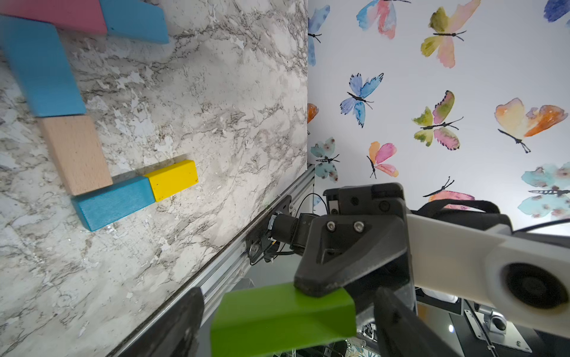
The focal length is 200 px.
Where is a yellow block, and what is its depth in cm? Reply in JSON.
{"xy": [171, 179], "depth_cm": 24.8}
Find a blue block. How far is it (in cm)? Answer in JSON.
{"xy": [135, 21], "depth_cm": 19.1}
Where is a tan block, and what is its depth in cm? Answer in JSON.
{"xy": [77, 155], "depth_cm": 16.8}
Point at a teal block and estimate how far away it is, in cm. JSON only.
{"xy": [114, 203], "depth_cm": 19.9}
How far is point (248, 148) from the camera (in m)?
0.400
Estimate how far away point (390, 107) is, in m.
0.587
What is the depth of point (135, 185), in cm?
21.2
